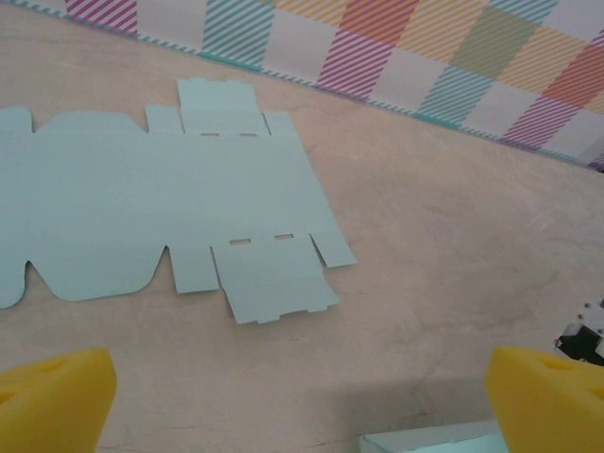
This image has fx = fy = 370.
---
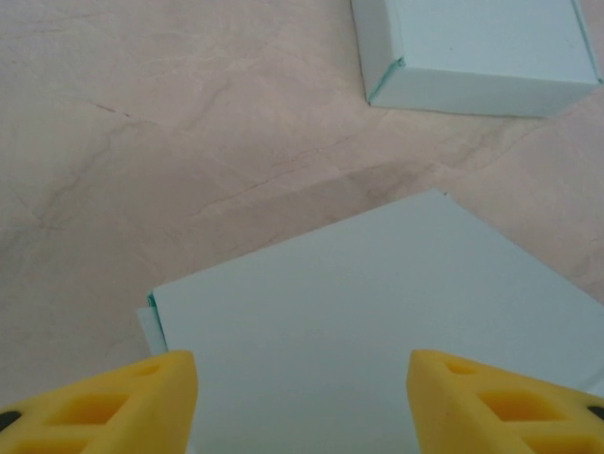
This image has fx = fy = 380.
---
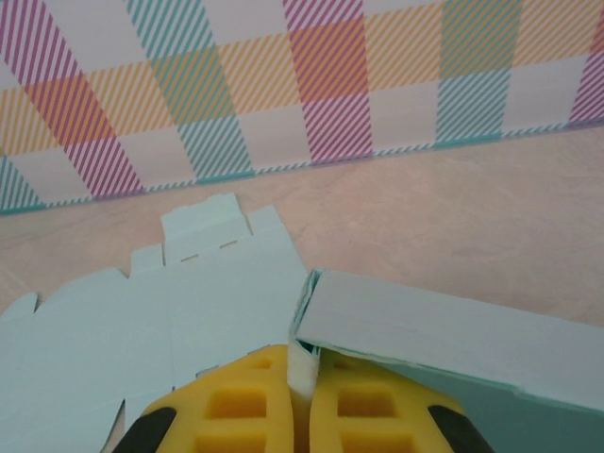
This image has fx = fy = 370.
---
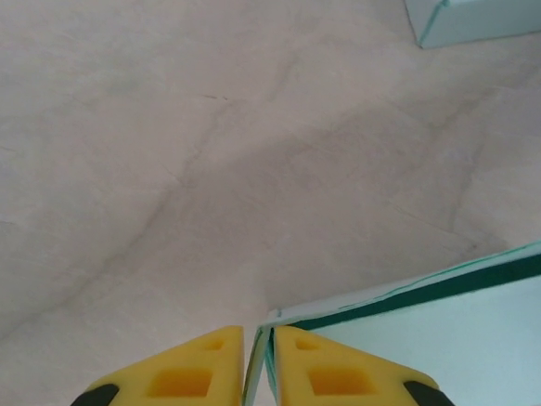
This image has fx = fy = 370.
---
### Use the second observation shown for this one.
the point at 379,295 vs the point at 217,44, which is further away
the point at 217,44

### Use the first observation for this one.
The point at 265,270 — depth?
34.3 cm

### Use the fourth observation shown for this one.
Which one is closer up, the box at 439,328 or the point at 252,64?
the box at 439,328

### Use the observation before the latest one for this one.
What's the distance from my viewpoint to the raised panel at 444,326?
7.1 cm

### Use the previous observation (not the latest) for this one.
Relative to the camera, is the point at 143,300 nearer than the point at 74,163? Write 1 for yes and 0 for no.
1

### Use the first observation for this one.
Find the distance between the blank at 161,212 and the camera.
34.5 cm

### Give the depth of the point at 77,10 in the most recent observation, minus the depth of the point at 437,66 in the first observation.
-26.5 cm

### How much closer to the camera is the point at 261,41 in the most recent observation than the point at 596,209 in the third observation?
8.7 cm

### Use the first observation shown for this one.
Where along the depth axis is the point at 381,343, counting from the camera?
33.7 cm

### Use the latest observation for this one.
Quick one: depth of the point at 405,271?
22.7 cm

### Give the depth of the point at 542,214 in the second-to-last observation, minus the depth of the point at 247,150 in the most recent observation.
11.5 cm

